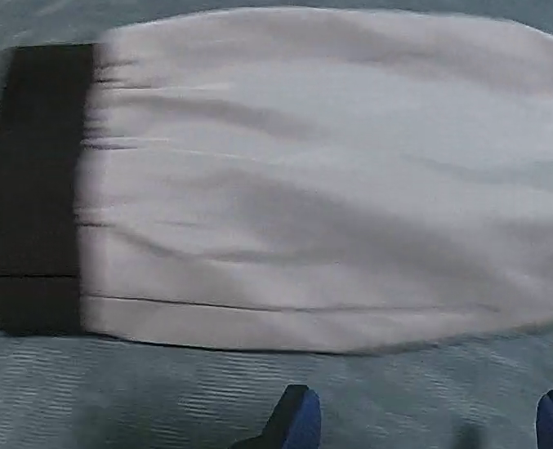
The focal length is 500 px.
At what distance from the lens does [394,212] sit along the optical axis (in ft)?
0.49

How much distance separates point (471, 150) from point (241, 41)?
92 mm

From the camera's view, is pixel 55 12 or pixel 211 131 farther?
pixel 55 12

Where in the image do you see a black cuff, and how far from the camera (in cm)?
(37, 188), 13.9 cm

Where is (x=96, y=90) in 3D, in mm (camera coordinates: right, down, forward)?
(-63, -45, 159)

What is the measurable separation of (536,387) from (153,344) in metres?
0.13

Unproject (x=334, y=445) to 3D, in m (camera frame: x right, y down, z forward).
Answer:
(0.014, 0.063, 0.135)

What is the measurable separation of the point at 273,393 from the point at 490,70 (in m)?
0.15

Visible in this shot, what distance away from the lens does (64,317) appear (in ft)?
0.45

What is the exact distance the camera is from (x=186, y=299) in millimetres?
139

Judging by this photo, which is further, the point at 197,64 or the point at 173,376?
the point at 197,64

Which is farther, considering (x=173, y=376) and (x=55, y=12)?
(x=55, y=12)

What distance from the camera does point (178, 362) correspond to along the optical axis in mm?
141

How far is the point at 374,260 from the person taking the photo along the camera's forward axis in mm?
150

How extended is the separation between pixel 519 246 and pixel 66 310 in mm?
146

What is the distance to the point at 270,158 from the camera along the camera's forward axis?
0.507 feet

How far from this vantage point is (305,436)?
0.10m

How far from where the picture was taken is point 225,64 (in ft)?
0.56
